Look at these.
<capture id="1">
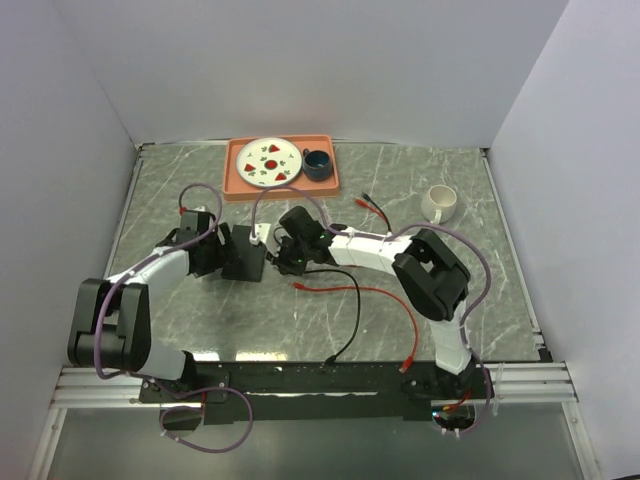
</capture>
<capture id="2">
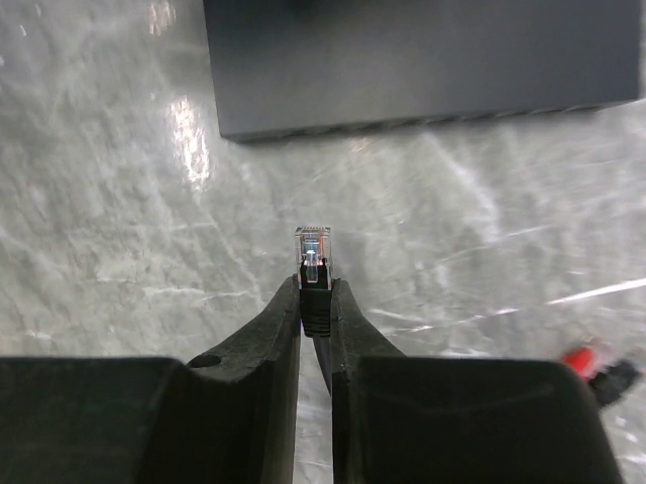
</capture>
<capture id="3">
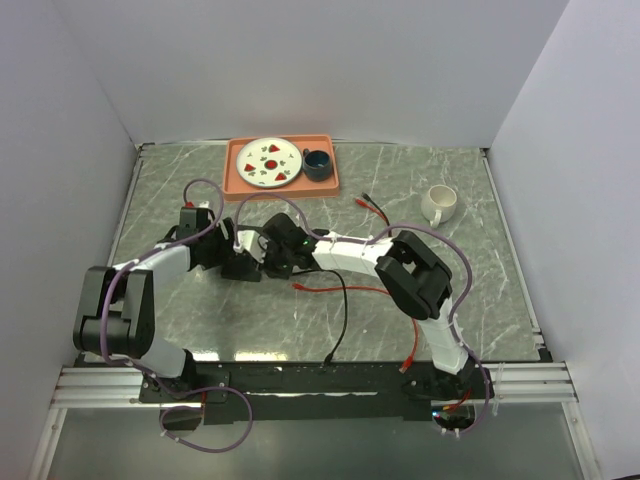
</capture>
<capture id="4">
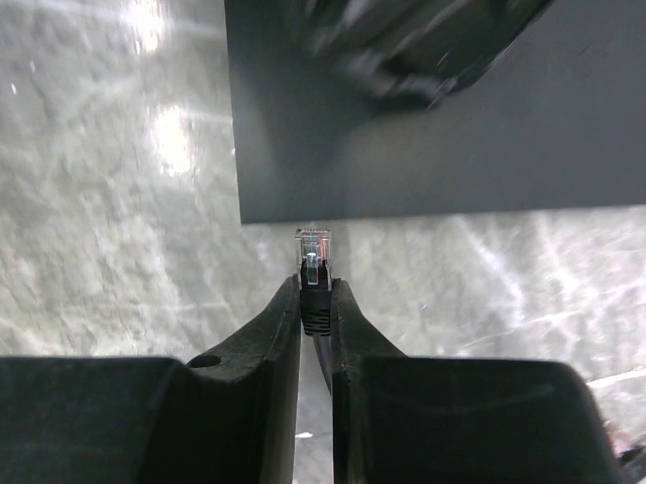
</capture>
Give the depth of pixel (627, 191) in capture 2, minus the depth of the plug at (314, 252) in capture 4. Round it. 5 cm
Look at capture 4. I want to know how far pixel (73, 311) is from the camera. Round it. 16 cm
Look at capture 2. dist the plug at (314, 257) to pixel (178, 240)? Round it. 8 cm
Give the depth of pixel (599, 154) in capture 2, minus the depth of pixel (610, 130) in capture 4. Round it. 4 cm
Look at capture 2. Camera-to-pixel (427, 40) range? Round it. 14 cm
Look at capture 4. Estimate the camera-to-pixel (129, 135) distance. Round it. 15 cm
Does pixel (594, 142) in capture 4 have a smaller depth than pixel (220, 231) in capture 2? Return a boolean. true
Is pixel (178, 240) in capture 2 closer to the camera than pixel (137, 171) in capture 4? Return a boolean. false
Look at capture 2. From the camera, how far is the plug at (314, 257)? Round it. 12 cm
